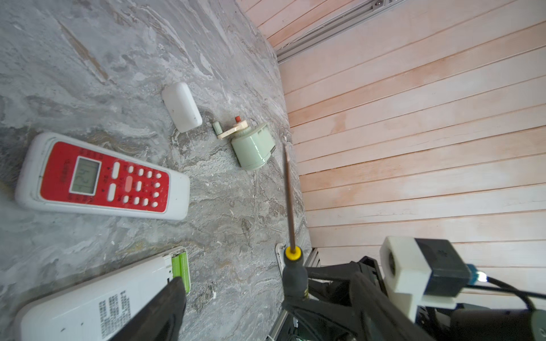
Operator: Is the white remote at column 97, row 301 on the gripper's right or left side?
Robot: It's left for the white remote at column 97, row 301.
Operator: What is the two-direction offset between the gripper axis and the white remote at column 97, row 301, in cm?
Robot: Move the gripper 13.0 centimeters to the left and 6.0 centimeters down.
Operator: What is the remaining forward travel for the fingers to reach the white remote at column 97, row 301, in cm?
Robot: 3.2 centimeters or so.
